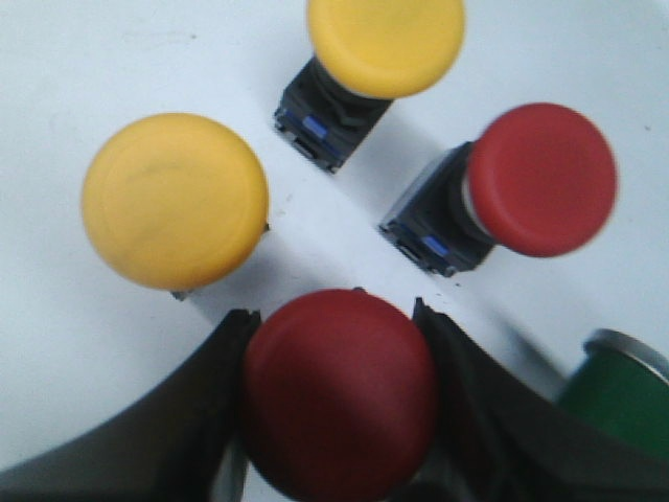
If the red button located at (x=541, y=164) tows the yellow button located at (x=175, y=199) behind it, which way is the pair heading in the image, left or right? right
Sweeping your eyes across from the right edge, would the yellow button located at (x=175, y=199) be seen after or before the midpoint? after
